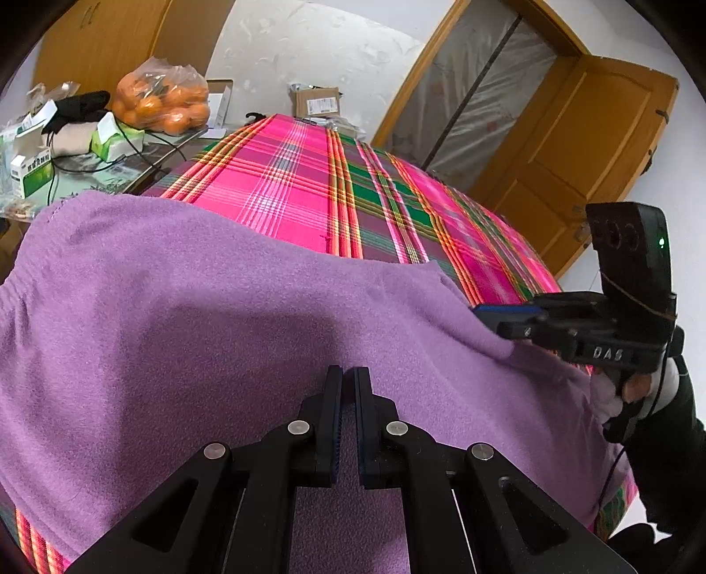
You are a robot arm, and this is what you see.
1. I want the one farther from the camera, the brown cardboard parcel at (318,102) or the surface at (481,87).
surface at (481,87)
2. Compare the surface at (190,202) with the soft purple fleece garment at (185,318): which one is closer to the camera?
soft purple fleece garment at (185,318)
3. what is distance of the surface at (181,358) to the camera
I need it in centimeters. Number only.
10.1
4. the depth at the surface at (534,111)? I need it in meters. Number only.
1.131
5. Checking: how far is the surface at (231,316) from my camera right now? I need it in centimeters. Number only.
12.3
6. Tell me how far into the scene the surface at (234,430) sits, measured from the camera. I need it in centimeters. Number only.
9.4
